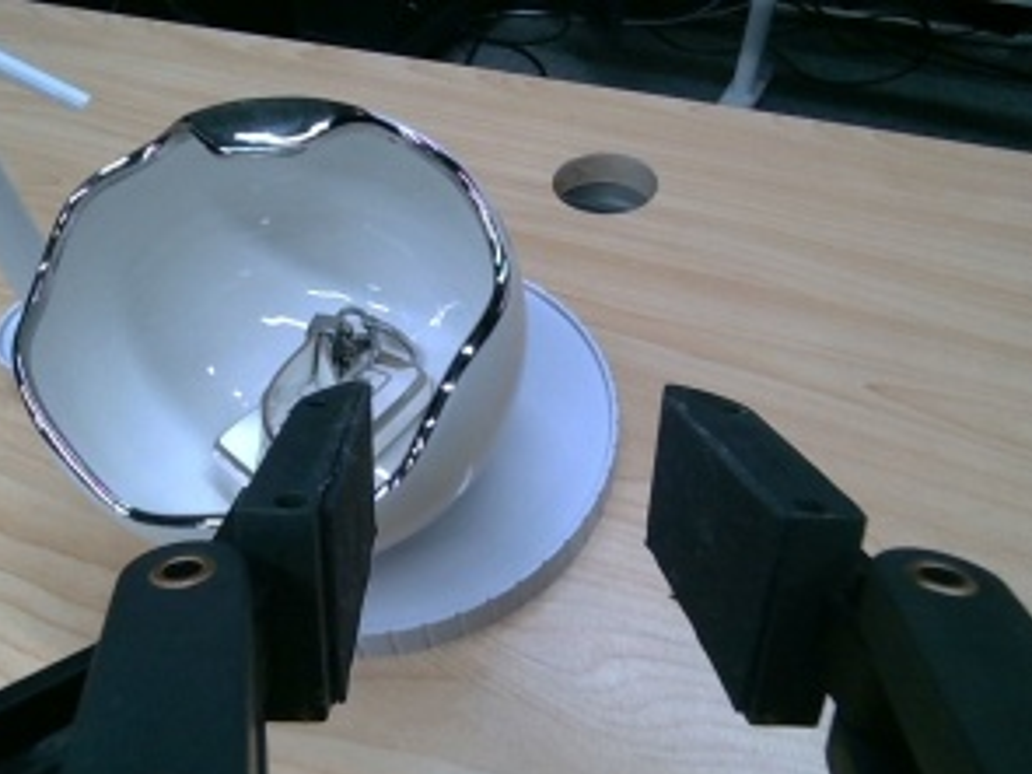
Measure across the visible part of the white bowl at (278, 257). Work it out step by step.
Actual size: about 13.4 cm
Edges: (23, 313), (523, 329)
Size in the image = sqrt((523 - 23)^2 + (329 - 313)^2) = 500 px
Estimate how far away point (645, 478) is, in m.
0.260
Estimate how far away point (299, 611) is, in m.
0.075
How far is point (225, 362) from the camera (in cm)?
26.2
